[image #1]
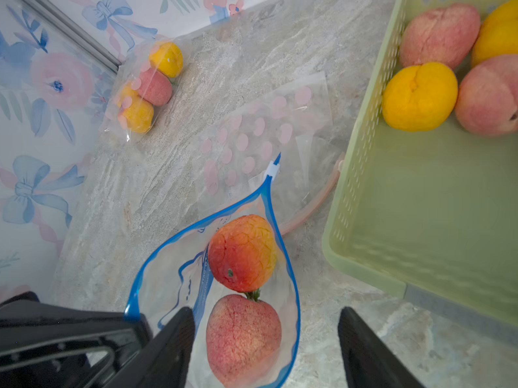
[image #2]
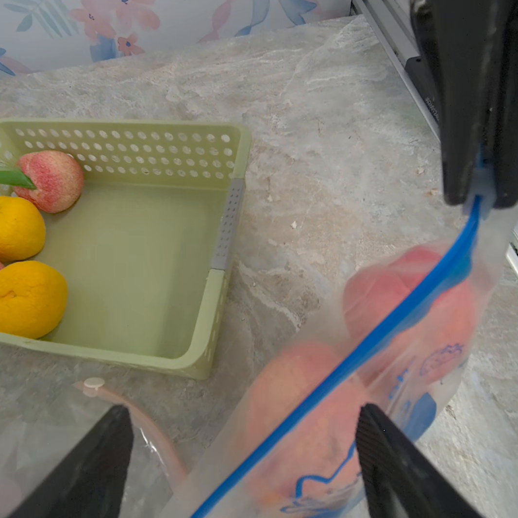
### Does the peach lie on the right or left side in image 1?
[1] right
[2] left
1

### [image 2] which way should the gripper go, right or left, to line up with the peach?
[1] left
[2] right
1

